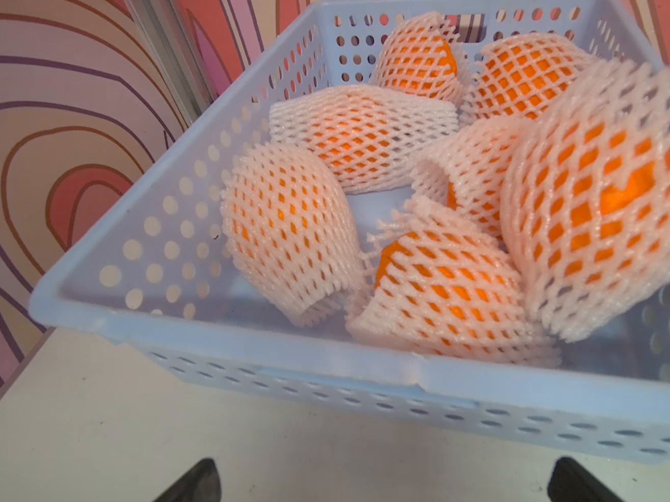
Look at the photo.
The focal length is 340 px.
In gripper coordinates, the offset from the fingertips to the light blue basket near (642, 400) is 6.3 cm to the right, 2.7 cm up and 0.0 cm forward.
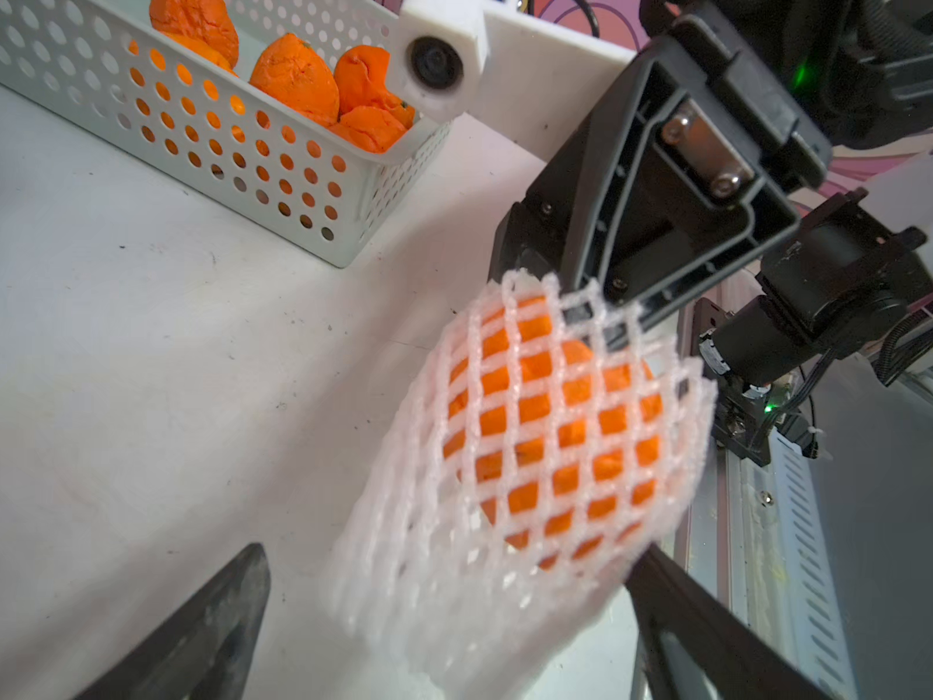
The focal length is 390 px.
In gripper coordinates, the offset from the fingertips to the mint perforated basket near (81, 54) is 19.6 cm to the left, 12.3 cm up and 19.0 cm forward.
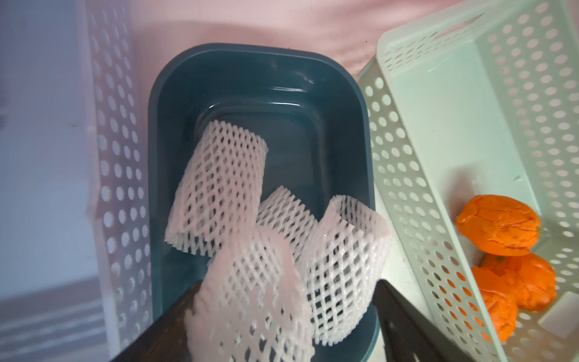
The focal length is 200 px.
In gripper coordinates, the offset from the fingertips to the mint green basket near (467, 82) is 24.8 cm to the right, 7.2 cm up and 24.7 cm forward.
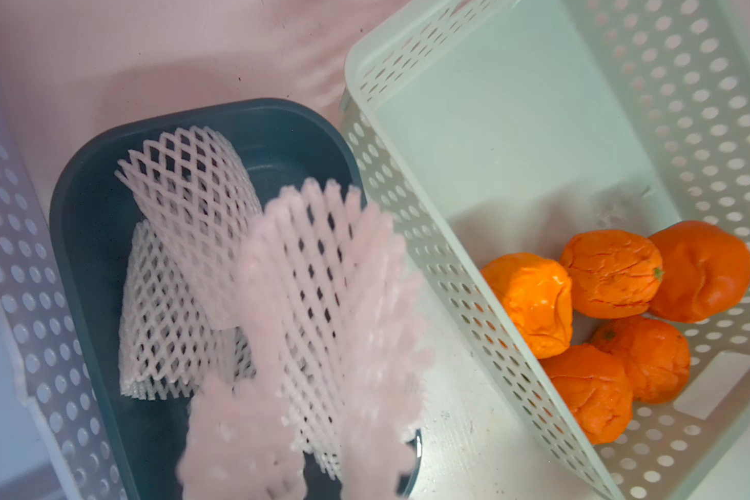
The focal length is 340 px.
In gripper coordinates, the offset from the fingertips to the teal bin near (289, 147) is 2.3 cm to the left, 6.2 cm up and 17.8 cm forward.
